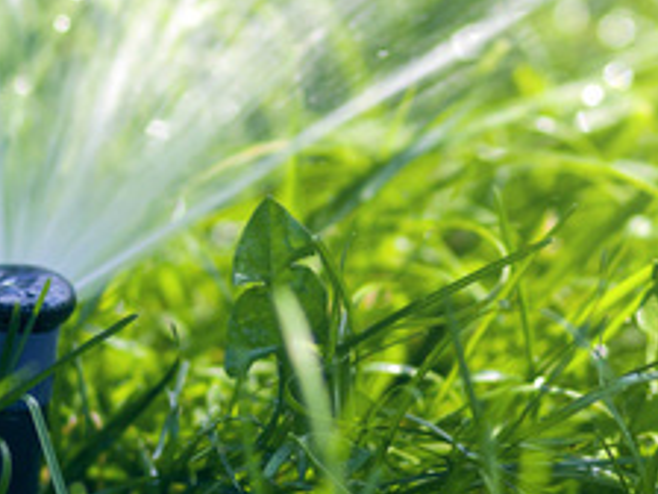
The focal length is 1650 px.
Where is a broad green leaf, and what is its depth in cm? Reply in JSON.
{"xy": [265, 324], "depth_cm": 37.2}
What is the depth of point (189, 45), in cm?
49.7
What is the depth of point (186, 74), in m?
0.482
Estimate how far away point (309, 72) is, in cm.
49.4
